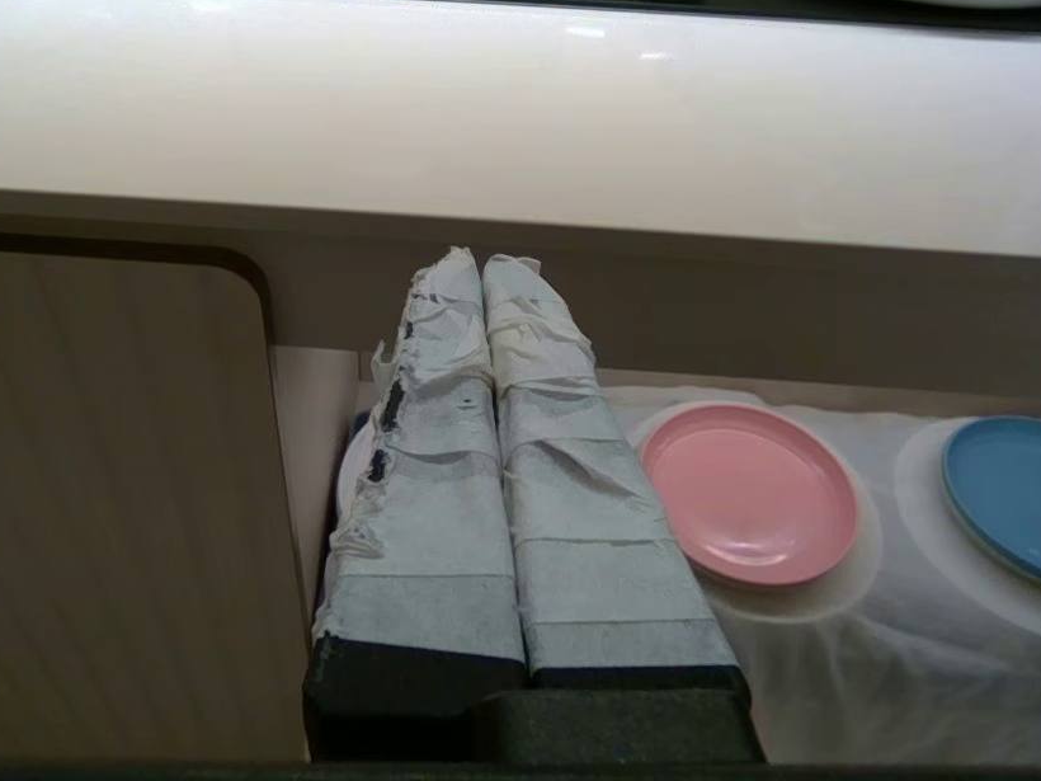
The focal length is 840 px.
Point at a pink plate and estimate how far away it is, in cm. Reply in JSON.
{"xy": [750, 480], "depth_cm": 81.4}
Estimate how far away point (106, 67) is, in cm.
52.1
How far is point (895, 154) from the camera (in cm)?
46.9
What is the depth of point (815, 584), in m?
0.75
